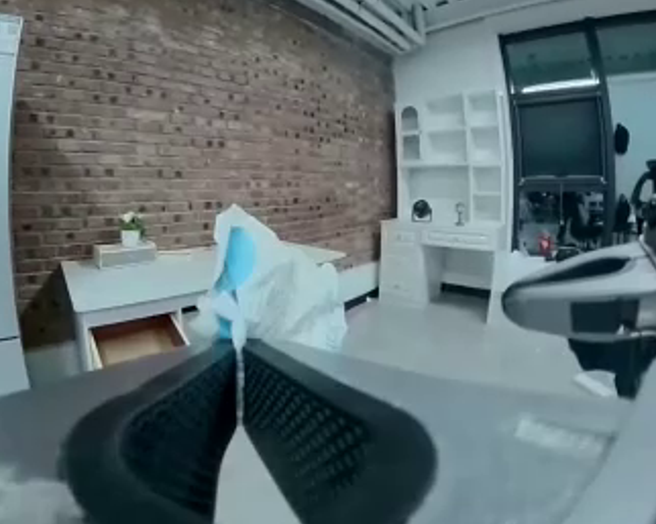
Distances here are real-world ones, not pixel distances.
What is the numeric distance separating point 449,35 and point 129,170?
3189 millimetres

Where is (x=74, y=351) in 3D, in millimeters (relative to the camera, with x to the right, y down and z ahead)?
(-1101, 485, 1114)

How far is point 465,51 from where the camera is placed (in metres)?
2.598

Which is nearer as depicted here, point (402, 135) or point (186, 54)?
point (186, 54)

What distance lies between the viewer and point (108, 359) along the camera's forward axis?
2.716 ft

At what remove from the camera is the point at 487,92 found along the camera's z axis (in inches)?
93.23

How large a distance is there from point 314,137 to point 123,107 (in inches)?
54.88

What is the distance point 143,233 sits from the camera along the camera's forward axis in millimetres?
1283

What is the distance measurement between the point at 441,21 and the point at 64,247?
11.846ft

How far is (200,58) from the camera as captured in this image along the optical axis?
1313 mm

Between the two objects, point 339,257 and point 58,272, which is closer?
point 58,272

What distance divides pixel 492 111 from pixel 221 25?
2.287m

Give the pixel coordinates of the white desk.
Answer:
(104, 280)

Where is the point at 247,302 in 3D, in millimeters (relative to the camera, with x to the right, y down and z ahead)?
(-29, 16, 113)

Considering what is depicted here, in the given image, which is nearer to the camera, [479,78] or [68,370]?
[68,370]

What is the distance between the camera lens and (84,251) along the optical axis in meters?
1.074

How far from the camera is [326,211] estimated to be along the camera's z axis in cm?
239.1

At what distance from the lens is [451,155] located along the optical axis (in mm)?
2758
